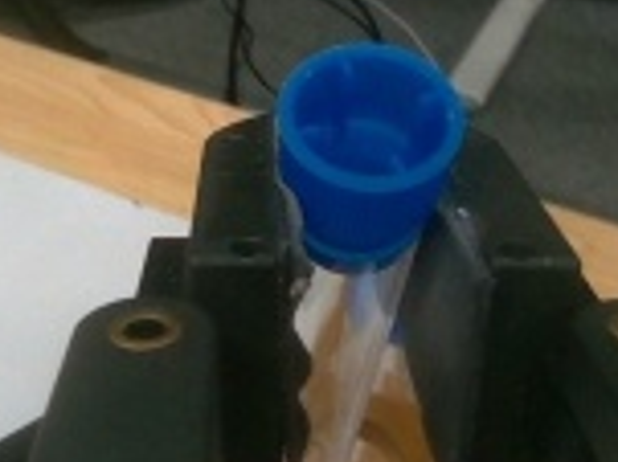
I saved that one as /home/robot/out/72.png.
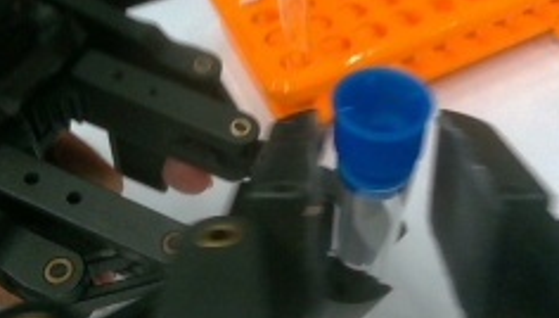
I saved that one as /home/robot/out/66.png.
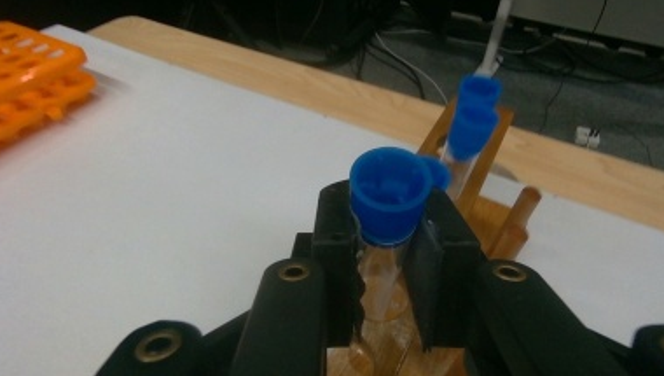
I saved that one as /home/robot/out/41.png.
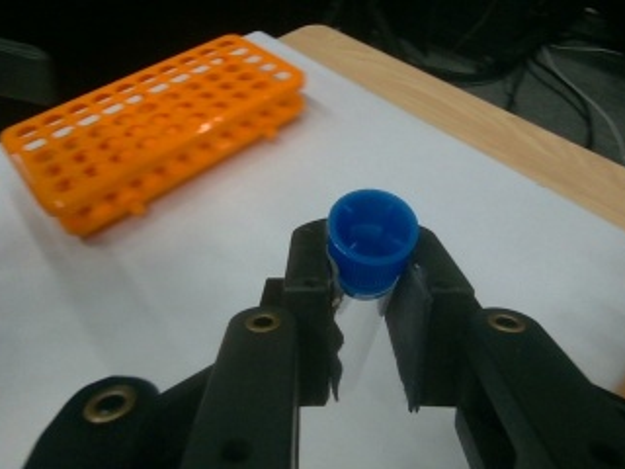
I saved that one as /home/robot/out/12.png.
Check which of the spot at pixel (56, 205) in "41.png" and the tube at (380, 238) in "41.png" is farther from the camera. the spot at pixel (56, 205) in "41.png"
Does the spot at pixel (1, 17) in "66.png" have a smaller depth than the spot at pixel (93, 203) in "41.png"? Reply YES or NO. YES
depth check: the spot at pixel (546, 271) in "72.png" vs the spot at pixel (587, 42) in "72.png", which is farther the spot at pixel (587, 42) in "72.png"
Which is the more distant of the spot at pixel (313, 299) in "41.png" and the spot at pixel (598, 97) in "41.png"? the spot at pixel (598, 97) in "41.png"
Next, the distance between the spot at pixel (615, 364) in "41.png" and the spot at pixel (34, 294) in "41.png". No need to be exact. approximately 0.3 meters
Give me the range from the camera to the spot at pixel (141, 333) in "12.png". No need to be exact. approximately 0.3 meters
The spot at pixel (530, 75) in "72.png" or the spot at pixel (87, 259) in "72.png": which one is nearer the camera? the spot at pixel (87, 259) in "72.png"
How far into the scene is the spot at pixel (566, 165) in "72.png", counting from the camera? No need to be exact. approximately 1.4 meters
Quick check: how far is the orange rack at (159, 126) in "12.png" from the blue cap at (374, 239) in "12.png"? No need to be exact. approximately 0.3 meters
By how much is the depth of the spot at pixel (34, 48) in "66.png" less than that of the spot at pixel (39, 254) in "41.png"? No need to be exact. 0.1 meters
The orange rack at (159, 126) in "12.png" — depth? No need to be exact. approximately 0.3 meters
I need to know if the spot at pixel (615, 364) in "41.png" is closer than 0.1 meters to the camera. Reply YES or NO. YES
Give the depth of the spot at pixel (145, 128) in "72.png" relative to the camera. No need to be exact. approximately 0.4 meters
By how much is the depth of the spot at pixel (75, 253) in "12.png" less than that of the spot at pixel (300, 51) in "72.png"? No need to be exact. 1.2 meters
